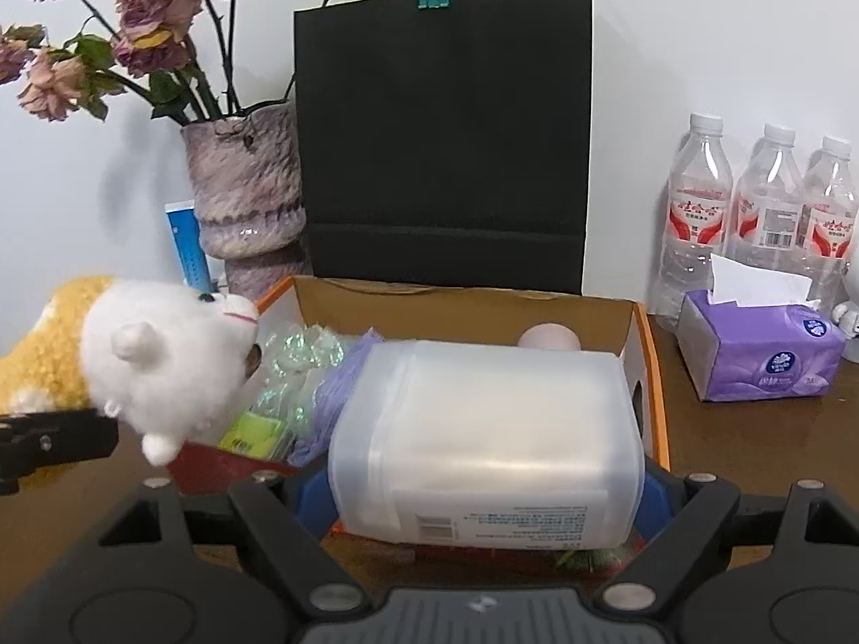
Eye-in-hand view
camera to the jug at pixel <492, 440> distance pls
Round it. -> ~12 centimetres
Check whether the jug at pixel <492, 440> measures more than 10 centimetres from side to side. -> nope
